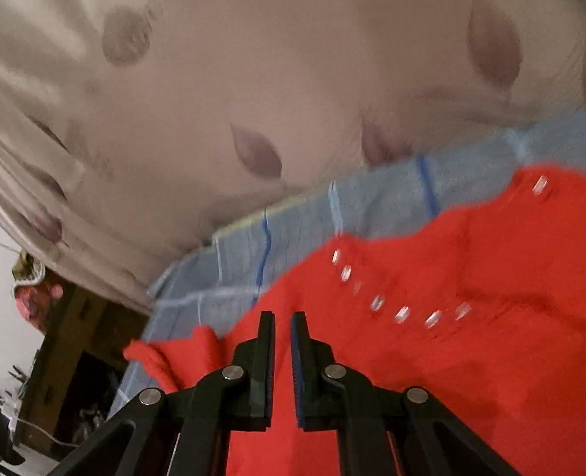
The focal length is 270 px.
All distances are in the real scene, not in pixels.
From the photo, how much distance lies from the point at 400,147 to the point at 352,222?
9.8cm

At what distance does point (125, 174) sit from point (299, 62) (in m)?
0.33

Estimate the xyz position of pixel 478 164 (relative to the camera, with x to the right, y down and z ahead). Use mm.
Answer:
(170, -69, 195)

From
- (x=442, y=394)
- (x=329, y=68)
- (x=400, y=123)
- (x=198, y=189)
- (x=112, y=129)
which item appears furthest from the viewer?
(x=198, y=189)

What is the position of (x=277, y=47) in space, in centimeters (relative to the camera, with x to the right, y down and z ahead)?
(-1.2, -17.5, 20.1)

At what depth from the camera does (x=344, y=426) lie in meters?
0.06

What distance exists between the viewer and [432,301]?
16.2 centimetres

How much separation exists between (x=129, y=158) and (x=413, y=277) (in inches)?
15.77

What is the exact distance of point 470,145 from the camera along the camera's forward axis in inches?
8.26

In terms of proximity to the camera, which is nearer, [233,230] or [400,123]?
[400,123]

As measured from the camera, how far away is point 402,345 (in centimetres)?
15.8

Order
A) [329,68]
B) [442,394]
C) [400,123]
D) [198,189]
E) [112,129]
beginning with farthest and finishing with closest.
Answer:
1. [198,189]
2. [112,129]
3. [400,123]
4. [329,68]
5. [442,394]

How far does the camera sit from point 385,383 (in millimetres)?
148

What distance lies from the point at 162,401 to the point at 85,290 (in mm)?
1066

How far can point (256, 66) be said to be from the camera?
0.22m

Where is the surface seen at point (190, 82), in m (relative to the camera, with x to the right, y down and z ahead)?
(-0.112, -0.176, 0.248)

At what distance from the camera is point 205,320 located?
351 mm

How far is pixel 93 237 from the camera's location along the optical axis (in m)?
0.54

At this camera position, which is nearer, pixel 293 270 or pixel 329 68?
pixel 329 68

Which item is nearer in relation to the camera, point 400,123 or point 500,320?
point 500,320

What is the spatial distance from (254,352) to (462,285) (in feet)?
0.46

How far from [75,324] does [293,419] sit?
40.59 inches

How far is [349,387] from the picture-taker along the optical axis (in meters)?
0.07
